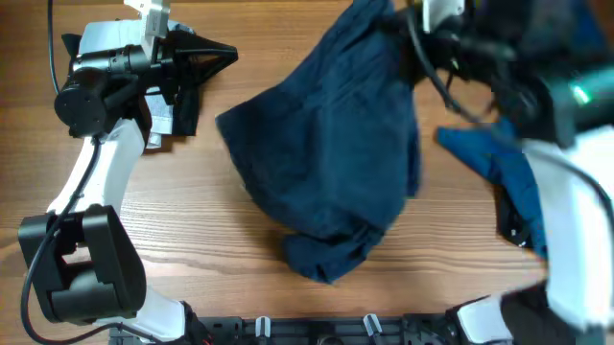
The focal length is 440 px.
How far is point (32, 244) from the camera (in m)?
0.432
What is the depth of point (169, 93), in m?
0.572
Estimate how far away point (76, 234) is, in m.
0.468
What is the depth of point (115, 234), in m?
0.440
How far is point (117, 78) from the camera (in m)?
0.561
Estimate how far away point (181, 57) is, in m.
0.556
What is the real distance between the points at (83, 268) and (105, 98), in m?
0.194
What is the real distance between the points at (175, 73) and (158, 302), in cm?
31.2
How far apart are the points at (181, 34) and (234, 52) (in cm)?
7.0
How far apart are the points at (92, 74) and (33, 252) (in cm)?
21.5
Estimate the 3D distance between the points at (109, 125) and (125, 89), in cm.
6.5
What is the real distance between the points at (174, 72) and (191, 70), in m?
0.045
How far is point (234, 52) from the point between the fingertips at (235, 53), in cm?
0.5
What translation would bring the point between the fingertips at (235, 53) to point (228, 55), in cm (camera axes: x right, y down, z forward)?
-0.8, 0.4, -0.5
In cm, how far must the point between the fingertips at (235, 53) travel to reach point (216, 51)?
2.8
